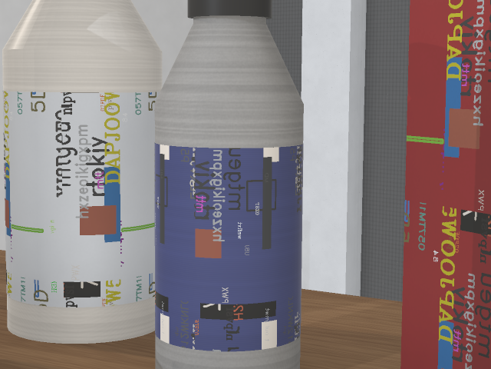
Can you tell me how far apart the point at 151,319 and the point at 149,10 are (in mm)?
2852

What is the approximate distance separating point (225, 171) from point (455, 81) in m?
0.081

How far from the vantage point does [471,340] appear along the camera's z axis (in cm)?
32.6

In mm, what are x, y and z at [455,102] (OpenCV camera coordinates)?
(69, -27, 327)

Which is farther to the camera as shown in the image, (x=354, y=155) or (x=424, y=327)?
(x=354, y=155)

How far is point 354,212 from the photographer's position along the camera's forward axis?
308.0cm

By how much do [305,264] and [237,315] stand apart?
2.791m

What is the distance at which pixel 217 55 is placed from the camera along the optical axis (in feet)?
1.112

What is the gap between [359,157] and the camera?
3084 millimetres

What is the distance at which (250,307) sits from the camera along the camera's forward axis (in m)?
0.341

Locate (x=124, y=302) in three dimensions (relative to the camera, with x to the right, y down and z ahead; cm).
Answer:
(-5.0, 4.8, 41.1)

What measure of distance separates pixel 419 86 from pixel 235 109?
64mm

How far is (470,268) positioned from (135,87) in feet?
0.516

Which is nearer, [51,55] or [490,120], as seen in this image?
[490,120]

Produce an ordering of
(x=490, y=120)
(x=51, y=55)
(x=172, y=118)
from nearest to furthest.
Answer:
(x=490, y=120) < (x=172, y=118) < (x=51, y=55)

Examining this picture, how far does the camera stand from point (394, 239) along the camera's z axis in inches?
120.05

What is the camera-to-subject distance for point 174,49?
10.782ft

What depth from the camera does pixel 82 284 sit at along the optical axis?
403 mm

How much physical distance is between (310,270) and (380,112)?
535 millimetres

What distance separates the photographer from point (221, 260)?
0.338 m

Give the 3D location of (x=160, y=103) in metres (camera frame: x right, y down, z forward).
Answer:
(-0.029, -0.028, 0.347)

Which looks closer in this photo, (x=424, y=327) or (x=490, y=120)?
(x=490, y=120)

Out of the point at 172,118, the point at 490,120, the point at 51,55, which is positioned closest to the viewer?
the point at 490,120
